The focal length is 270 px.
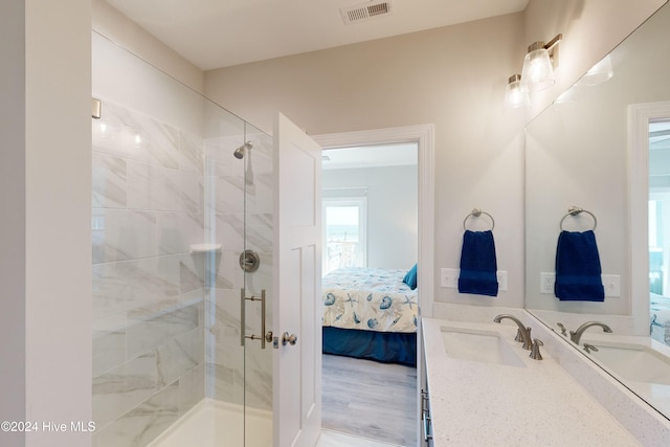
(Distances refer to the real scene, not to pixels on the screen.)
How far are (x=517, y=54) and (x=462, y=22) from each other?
378 millimetres

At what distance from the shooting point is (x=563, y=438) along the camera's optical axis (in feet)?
2.54

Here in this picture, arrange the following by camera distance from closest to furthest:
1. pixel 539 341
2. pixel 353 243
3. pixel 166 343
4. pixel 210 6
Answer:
pixel 539 341 → pixel 210 6 → pixel 166 343 → pixel 353 243

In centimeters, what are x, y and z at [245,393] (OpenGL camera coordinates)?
(-65, -124, -201)

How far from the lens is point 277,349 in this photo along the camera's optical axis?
1271mm

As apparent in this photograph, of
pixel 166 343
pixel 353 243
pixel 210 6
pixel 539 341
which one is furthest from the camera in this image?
pixel 353 243

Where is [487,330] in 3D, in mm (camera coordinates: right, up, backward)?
(849, -595, -1530)

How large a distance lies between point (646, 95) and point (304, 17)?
159 cm

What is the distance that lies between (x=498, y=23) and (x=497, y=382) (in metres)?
1.89

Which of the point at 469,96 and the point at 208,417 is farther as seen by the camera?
the point at 208,417

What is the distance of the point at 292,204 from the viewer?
143cm

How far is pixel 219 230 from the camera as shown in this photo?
204 centimetres

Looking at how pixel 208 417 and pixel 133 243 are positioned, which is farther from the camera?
pixel 208 417

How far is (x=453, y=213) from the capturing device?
1.67 m

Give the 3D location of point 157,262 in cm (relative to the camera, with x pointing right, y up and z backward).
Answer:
(-114, -25, -176)

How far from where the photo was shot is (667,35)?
72cm

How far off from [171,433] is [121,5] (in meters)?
2.61

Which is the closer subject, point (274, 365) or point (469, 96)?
point (274, 365)

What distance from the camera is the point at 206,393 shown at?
80.5 inches

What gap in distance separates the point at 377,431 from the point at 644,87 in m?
2.30

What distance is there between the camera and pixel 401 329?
2850 mm

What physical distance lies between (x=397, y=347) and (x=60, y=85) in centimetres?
312

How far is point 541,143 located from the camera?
4.69 feet
